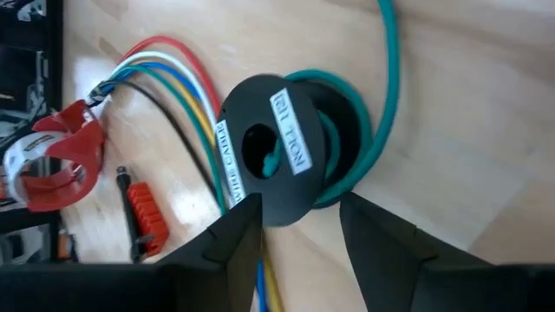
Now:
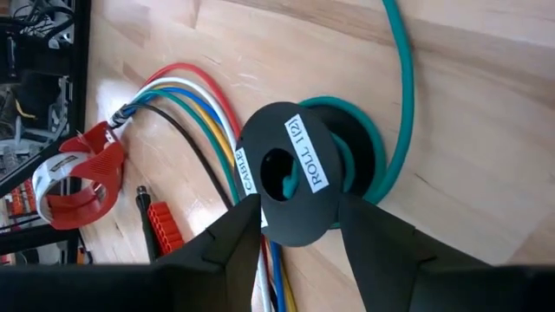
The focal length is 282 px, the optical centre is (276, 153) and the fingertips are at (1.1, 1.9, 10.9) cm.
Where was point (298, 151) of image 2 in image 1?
[282, 129]
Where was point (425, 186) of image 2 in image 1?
[405, 162]
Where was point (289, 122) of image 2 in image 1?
[274, 97]
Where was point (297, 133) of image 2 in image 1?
[283, 109]
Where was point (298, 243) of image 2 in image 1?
[280, 222]
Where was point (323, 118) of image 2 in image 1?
[309, 93]
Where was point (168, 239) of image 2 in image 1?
[149, 220]
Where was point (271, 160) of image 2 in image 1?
[253, 136]
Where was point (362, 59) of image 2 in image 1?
[347, 29]
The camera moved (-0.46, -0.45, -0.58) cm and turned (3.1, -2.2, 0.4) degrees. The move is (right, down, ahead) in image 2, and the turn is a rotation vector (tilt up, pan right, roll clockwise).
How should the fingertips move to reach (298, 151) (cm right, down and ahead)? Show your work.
In image 1: (282, 129)
Lens distortion: small, but the point shifts too little to triangulate reliably
Estimated depth ≈ 12.4 cm
Right of the camera = (x − centre x) × depth ÷ focal length = (298 − 276) × 12.4 ÷ 282 = 1.0 cm
Down from the camera = (y − centre y) × depth ÷ focal length = (151 − 153) × 12.4 ÷ 282 = -0.1 cm
Offset = (right, down, depth) − fingertips = (1.0, -0.1, 12.4) − (1.1, 1.9, 10.9) = (-0.1, -2.0, 1.5) cm
Is that point where the fingertips would close? no
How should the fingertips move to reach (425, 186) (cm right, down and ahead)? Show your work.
In image 1: (405, 162)
Lens distortion: small
With the camera's turn undone = (405, 162) rotated by (-3.1, 2.2, -0.4) degrees = (419, 177)
Parallax in y = 177 − 186 = -9 px, too small to triangulate
Estimated depth ≈ 12.0 cm
Right of the camera = (x − centre x) × depth ÷ focal length = (425 − 276) × 12.0 ÷ 282 = 6.3 cm
Down from the camera = (y − centre y) × depth ÷ focal length = (186 − 153) × 12.0 ÷ 282 = 1.4 cm
Offset = (right, down, depth) − fingertips = (6.3, 1.4, 12.0) − (1.1, 1.9, 10.9) = (5.2, -0.5, 1.1) cm
Is that point where the fingertips would close? no
